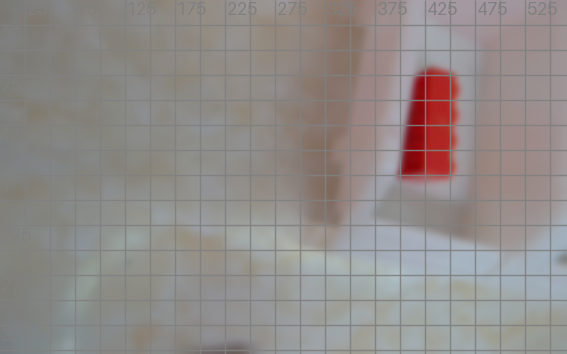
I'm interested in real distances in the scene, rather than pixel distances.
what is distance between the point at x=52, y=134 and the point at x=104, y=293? Taking depth into account, the point at x=52, y=134 and the point at x=104, y=293 are 8 centimeters apart.
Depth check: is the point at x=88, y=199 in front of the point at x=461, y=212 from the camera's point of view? yes
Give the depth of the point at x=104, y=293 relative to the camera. The point at x=104, y=293 lies at roughly 21 centimeters from the camera.
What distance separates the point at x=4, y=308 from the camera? Judging by eye, the point at x=4, y=308 is 20 centimeters from the camera.
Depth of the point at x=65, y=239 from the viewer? Seen from the camera, the point at x=65, y=239 lies at a depth of 21 centimeters.
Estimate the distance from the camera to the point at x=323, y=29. From where the picture was taken, the point at x=323, y=29 is about 25 centimeters away.
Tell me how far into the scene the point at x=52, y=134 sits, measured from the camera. Looking through the camera, the point at x=52, y=134 is about 21 centimeters away.
